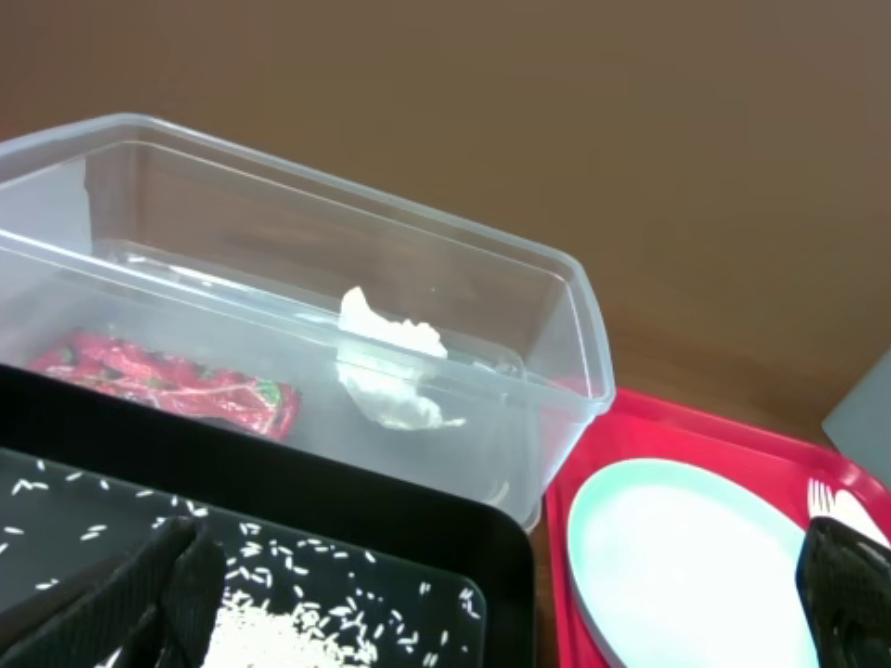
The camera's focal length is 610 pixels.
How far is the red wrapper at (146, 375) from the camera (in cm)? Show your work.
Real size ~ 12.6 cm
Endpoints: (52, 350), (294, 416)
Size in pixels = sqrt((294 - 52)**2 + (416 - 350)**2) = 251 px
Depth = focal length * real size / size in pixels = 610 * 12.6 / 251 = 30.6 cm
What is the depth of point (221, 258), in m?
0.423
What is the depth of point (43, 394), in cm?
26.2
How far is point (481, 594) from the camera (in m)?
0.288
